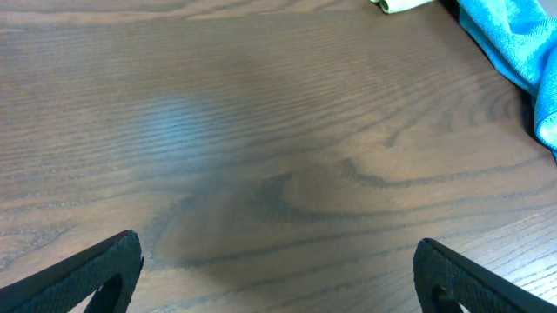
sideways and up-down end effector shift to the blue cloth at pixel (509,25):
right: 271 millimetres / up: 74 millimetres
the blue cloth depth along approach from the fingertips:
291 millimetres
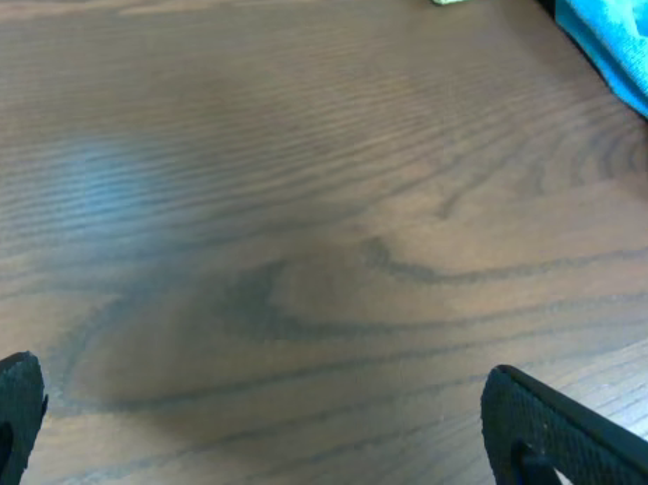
sideways and up-down end effector shift to the blue cloth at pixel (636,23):
right: 272 millimetres / up: 74 millimetres
the blue cloth depth along approach from the fingertips:
292 millimetres
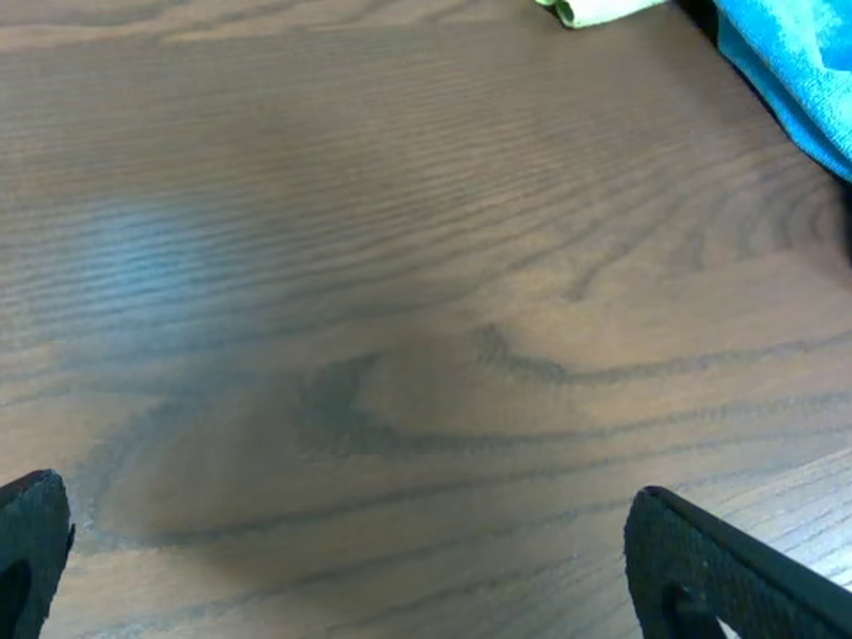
sideways and up-down end effector shift to the blue cloth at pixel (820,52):
right: 272 millimetres / up: 74 millimetres
the blue cloth depth along approach from the fingertips:
293 millimetres
